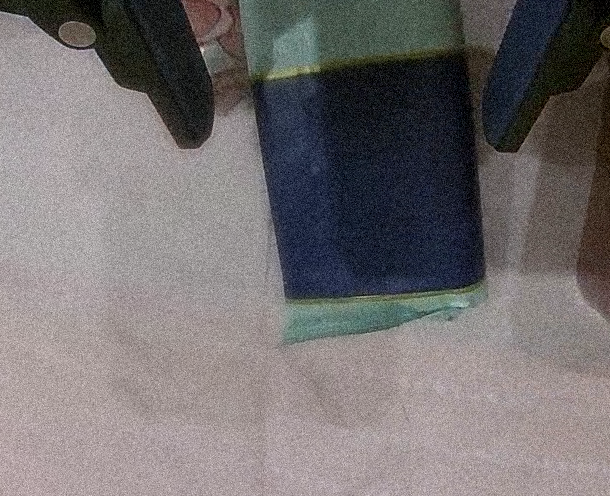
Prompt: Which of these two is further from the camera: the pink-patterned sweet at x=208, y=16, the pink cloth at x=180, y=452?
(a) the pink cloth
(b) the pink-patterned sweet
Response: a

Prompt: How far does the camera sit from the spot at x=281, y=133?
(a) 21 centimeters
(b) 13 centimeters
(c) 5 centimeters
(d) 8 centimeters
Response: b

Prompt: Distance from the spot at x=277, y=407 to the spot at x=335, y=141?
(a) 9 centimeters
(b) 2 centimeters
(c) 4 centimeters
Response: a

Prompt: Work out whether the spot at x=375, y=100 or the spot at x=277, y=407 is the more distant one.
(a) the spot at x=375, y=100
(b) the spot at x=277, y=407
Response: b

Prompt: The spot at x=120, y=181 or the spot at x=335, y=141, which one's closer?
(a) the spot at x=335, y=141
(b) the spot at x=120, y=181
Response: a

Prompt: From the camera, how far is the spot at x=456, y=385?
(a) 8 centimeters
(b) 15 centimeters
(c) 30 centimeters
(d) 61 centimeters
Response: b

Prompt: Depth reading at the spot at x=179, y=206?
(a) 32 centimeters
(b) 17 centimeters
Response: b

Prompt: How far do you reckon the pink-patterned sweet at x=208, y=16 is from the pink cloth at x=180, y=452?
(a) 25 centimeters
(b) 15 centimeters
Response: b

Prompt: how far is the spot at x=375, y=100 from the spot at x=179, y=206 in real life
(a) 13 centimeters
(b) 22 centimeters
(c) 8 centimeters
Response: c

